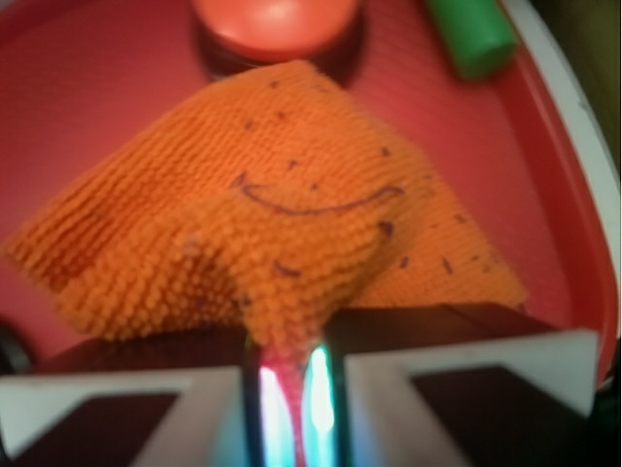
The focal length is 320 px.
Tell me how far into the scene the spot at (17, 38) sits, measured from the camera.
16.7 centimeters

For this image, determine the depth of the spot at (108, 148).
16.0 centimeters

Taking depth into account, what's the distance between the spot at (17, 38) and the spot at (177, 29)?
10.2 centimeters

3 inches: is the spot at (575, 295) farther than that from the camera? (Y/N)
Y

